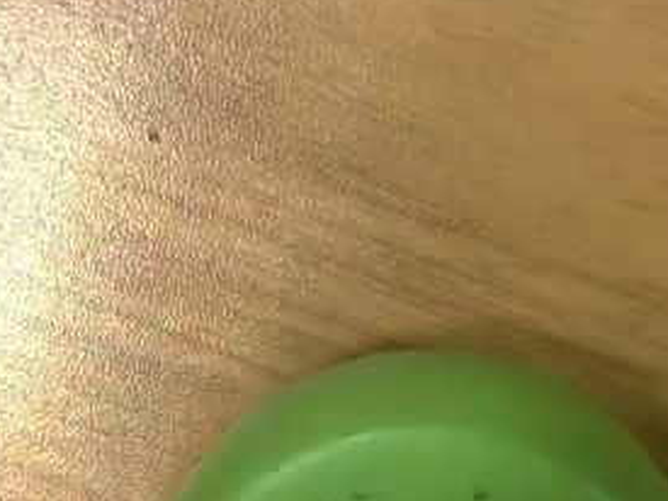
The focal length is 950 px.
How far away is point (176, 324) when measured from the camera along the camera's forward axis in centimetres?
9.9

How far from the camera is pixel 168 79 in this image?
0.311 feet

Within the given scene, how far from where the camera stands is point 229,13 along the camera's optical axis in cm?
9.3

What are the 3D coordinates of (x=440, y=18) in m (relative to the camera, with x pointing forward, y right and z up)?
(0.091, 0.010, 0.022)

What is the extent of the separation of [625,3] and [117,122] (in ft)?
0.17

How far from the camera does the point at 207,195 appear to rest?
9.6 centimetres

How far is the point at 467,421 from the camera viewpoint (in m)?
0.08

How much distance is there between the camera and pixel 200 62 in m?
0.09

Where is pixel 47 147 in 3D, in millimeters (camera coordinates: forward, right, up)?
(97, -28, 10)

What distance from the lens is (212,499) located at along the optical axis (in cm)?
8.4

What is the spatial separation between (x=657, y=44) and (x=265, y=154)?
0.04 metres

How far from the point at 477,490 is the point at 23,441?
0.05 metres

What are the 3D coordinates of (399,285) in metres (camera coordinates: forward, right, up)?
(0.095, 0.007, -0.004)

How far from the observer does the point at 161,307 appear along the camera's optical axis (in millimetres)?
99

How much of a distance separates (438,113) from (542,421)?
0.103ft

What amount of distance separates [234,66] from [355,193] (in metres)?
0.02

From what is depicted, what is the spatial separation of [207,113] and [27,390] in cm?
3.5

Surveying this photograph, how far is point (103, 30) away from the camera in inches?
3.73
